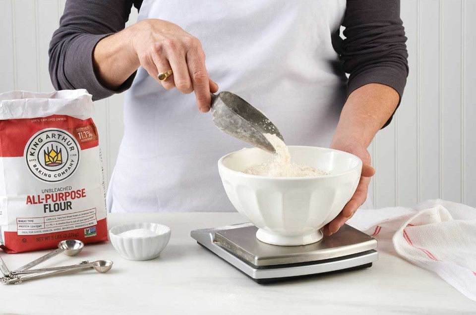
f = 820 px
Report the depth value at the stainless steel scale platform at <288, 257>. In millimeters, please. roughly 953 millimeters
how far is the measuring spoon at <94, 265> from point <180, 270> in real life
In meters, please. roughly 0.10 meters
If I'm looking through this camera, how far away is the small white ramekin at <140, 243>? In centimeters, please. roughly 100 centimeters
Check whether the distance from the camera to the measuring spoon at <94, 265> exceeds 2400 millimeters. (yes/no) no
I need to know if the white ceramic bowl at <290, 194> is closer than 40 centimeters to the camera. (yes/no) no
